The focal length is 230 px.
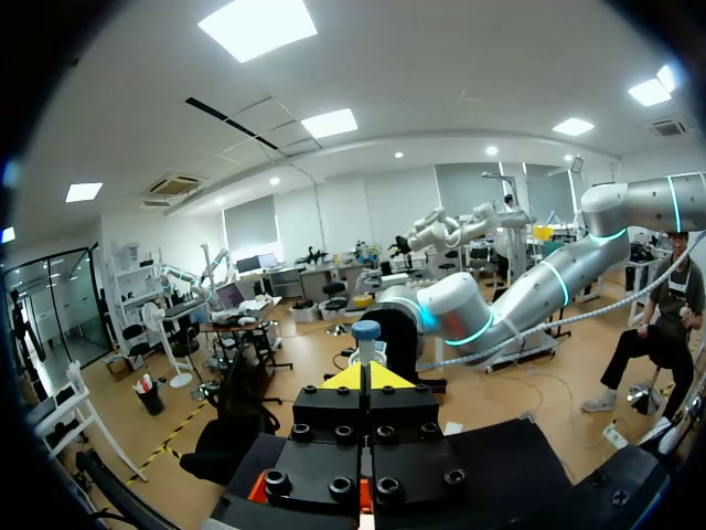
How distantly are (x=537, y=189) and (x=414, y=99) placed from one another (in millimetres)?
4219

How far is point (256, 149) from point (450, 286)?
3267 mm

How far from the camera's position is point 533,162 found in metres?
3.982

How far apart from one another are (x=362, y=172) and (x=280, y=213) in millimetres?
2069

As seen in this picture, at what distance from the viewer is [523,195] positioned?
4.365 metres

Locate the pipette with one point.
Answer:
[364,332]

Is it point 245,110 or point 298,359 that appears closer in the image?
point 245,110

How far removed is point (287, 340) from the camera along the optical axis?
2934 millimetres

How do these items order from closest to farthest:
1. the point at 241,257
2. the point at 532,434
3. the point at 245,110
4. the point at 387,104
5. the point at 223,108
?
the point at 532,434 < the point at 223,108 < the point at 245,110 < the point at 387,104 < the point at 241,257

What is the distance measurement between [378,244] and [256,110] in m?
3.461

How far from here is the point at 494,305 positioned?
39.0 centimetres

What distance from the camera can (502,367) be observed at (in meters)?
1.619

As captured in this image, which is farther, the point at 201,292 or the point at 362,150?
the point at 362,150

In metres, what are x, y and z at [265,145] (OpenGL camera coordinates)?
(-1.295, 1.726, -2.531)

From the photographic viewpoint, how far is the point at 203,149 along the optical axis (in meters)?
2.028

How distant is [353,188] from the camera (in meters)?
4.646

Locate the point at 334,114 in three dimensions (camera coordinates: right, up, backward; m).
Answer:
(-0.319, 1.780, -2.109)

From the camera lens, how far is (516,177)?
169.79 inches
